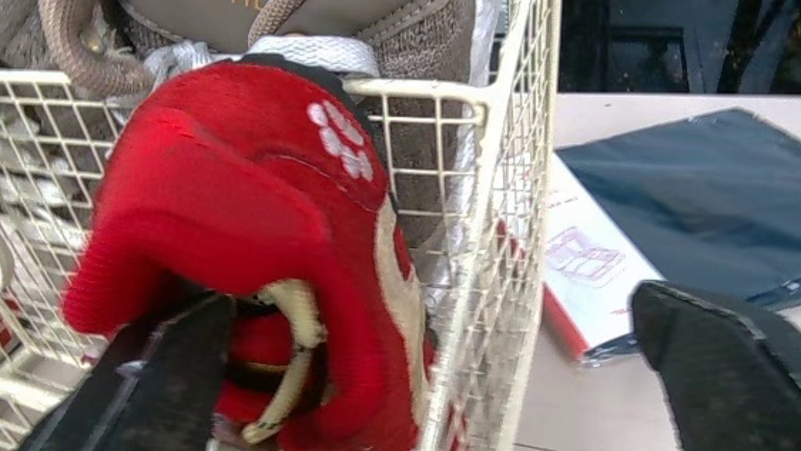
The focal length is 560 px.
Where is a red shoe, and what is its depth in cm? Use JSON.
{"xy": [244, 186], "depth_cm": 8.0}
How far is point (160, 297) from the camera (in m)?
0.08
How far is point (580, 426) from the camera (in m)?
0.27
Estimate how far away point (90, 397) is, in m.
0.07
